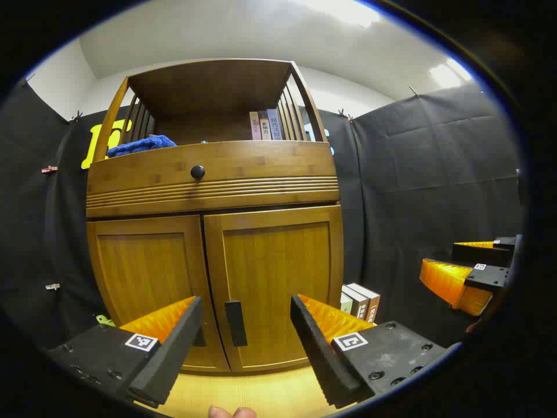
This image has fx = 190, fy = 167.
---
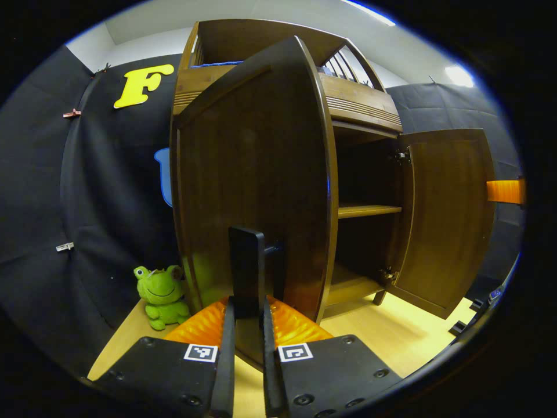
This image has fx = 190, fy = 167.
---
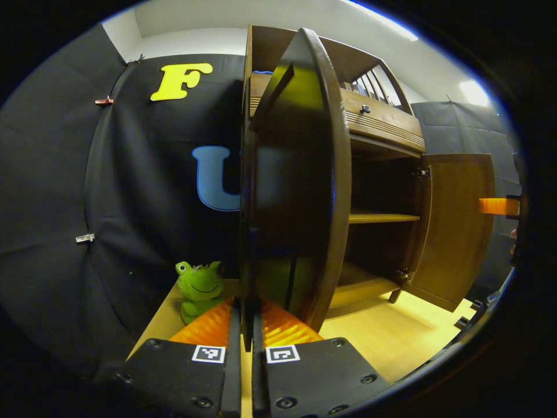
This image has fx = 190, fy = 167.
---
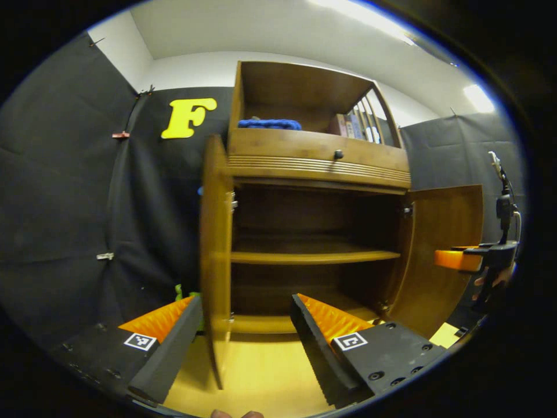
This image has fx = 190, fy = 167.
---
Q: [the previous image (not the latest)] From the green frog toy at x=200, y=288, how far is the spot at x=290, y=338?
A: Just about 17.0 in.
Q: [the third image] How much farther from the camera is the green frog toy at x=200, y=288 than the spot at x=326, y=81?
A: My estimate is 13.2 in.
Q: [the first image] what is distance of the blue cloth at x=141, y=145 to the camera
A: The camera is 12.6 in from the blue cloth at x=141, y=145.
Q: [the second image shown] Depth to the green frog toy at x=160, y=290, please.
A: Roughly 14.5 in.
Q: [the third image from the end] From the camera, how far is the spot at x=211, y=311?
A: Roughly 3.9 in.
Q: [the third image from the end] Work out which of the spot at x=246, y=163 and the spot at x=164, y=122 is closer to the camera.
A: The spot at x=246, y=163, I think.
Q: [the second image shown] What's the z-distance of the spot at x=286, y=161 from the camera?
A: I'd estimate 5.0 in.
